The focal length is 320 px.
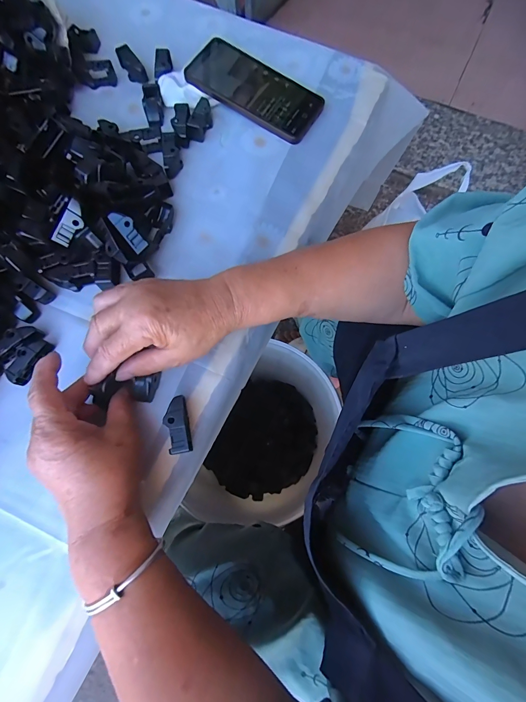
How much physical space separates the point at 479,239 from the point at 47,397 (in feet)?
1.07

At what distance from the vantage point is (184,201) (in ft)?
1.23

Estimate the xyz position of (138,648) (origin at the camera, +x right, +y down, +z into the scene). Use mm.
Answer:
(-77, 182, 197)

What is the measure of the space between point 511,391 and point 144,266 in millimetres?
322

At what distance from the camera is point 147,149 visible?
15.30 inches

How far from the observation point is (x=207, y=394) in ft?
1.02

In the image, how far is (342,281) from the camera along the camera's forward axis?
0.29 m

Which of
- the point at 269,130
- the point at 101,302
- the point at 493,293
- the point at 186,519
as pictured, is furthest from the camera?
the point at 186,519

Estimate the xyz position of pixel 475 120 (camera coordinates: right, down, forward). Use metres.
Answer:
(0.667, -0.722, 1.010)

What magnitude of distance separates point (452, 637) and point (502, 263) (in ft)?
0.64

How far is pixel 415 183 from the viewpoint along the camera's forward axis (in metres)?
0.66

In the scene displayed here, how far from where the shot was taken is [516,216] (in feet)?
0.61

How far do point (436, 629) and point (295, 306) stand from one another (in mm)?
227

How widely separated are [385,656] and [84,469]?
21.7 centimetres

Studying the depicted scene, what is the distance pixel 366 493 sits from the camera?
0.792 ft

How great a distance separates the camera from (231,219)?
0.36 meters

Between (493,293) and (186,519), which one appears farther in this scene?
(186,519)

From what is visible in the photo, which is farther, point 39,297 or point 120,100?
point 120,100

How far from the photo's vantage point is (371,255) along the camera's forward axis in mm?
291

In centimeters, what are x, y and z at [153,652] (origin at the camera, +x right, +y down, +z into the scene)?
(-6.7, 18.4, 19.7)

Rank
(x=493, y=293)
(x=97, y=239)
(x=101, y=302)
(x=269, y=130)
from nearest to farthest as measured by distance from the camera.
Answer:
(x=493, y=293) < (x=101, y=302) < (x=97, y=239) < (x=269, y=130)

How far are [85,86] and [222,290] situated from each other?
37.8 cm
